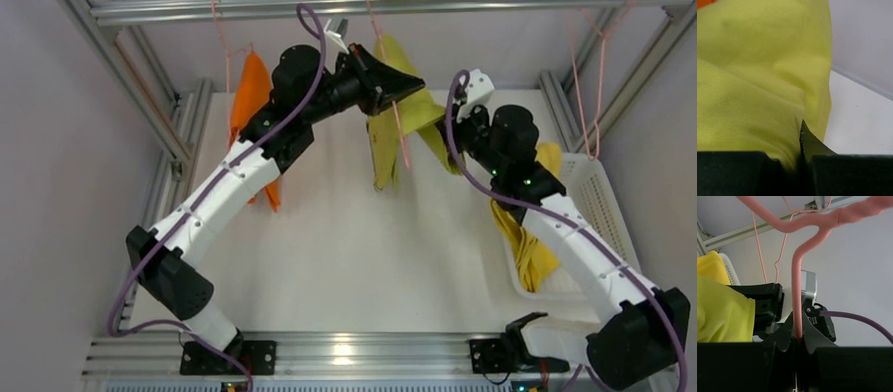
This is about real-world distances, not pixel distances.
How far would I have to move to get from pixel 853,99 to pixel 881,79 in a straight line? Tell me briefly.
Close to 0.12m.

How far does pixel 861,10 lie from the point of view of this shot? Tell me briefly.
Estimated at 0.41m.

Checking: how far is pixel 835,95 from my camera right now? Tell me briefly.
Approximately 0.52m.

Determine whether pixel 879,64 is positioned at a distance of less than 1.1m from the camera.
Yes

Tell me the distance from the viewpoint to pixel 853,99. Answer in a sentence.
It's roughly 0.52m from the lens.

